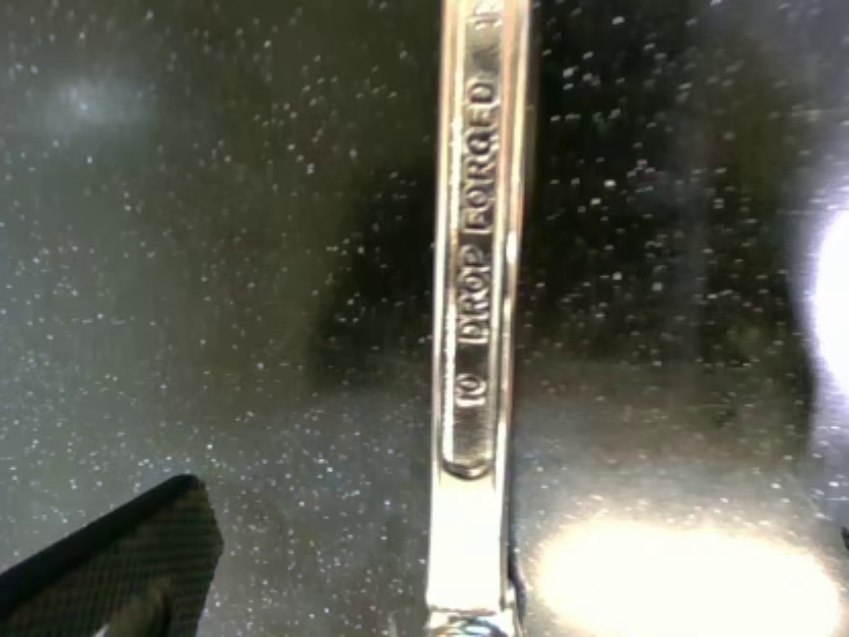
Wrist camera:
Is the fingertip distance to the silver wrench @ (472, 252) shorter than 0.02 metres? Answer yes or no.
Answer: no
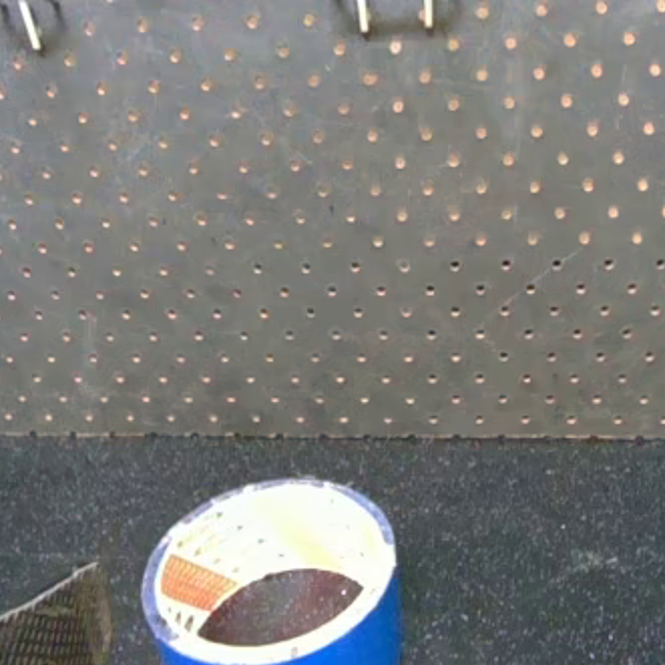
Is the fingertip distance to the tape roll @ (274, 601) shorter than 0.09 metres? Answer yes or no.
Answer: no
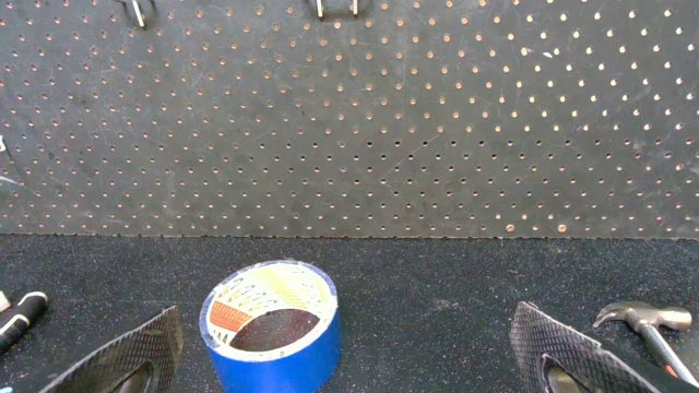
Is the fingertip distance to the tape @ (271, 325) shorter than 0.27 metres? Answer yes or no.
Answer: yes
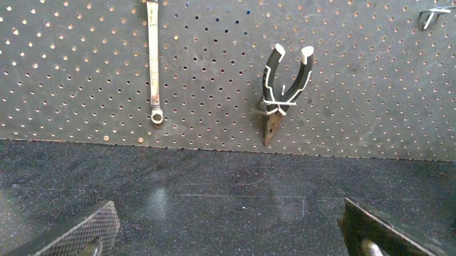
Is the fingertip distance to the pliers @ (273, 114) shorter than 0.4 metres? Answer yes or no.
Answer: yes
